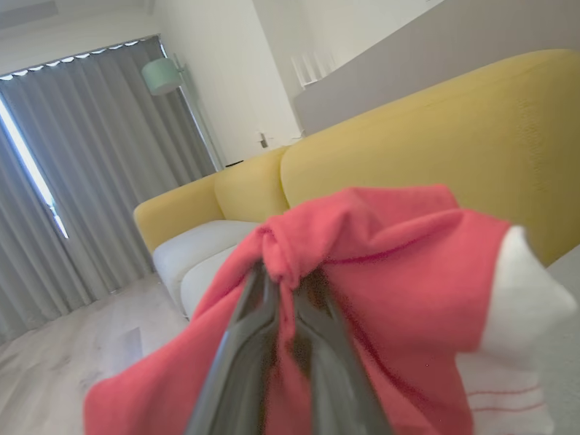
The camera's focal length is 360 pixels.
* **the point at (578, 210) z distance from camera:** 68.6cm.
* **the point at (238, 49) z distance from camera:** 211.0cm.
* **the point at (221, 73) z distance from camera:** 246.0cm.
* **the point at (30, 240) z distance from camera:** 294.0cm.
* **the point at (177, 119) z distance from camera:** 346.2cm.
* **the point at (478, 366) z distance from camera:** 8.8cm.
